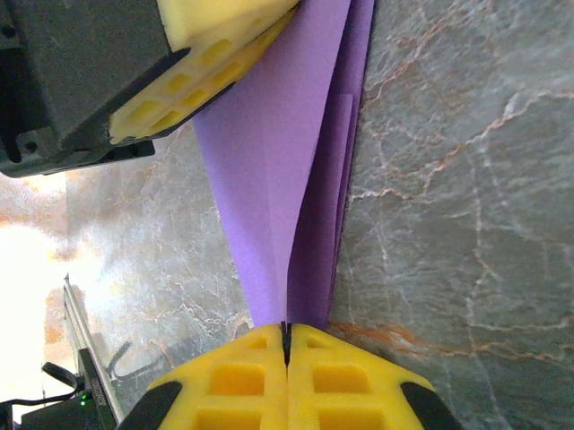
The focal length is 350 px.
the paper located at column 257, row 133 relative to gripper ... 1.1 cm left; 4.6 cm up; 4.1 cm forward.
